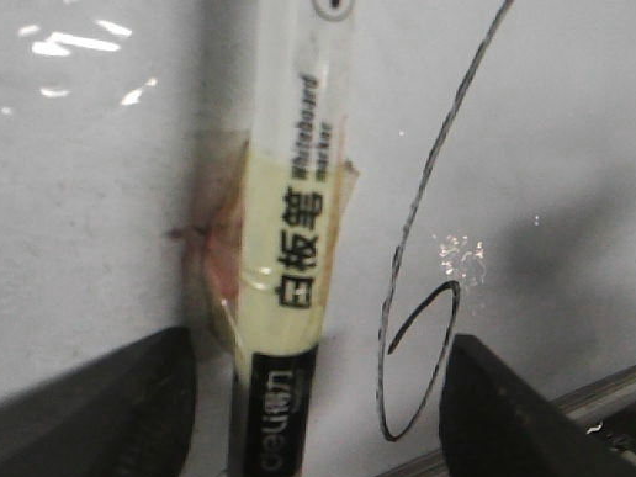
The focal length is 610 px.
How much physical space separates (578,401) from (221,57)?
21.3 centimetres

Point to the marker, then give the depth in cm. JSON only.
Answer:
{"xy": [293, 228], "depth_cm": 8.1}

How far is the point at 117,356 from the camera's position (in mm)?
107

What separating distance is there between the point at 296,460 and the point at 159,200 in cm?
4.7

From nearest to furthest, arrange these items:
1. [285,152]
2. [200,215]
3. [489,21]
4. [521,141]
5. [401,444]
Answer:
[285,152], [200,215], [489,21], [521,141], [401,444]

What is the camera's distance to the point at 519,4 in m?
0.126

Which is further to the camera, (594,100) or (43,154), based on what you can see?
(594,100)

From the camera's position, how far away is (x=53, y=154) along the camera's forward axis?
0.085 meters

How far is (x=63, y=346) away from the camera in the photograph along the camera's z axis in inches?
3.93

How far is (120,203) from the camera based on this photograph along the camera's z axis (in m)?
0.094

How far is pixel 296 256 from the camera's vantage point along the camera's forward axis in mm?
83

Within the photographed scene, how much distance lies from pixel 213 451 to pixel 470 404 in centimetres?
6.0

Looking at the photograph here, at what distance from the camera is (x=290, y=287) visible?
0.284 ft

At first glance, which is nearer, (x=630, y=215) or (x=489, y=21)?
(x=489, y=21)

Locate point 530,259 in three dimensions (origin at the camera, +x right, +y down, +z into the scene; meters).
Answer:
(0.061, 0.006, 0.176)

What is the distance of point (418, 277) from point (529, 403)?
6.1 centimetres

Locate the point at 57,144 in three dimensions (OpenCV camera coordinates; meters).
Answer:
(-0.036, -0.013, 0.085)

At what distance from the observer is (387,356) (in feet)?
0.513
